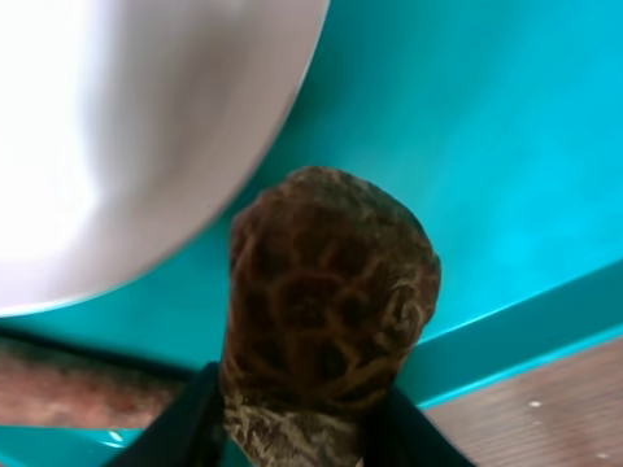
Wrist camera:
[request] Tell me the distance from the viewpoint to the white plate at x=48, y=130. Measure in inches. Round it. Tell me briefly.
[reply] The white plate at x=48, y=130 appears at a camera distance of 4 inches.
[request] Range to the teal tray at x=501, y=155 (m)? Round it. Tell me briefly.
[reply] The depth of the teal tray at x=501, y=155 is 0.11 meters.
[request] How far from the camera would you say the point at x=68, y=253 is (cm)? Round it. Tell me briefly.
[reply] The point at x=68, y=253 has a depth from the camera of 10 centimeters.
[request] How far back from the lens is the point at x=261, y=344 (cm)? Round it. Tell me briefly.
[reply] The z-distance from the camera to the point at x=261, y=344 is 7 centimeters.
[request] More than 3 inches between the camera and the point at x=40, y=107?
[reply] Yes.
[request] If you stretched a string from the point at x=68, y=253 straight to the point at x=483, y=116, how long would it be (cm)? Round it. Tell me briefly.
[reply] The Euclidean distance from the point at x=68, y=253 to the point at x=483, y=116 measures 11 centimeters.
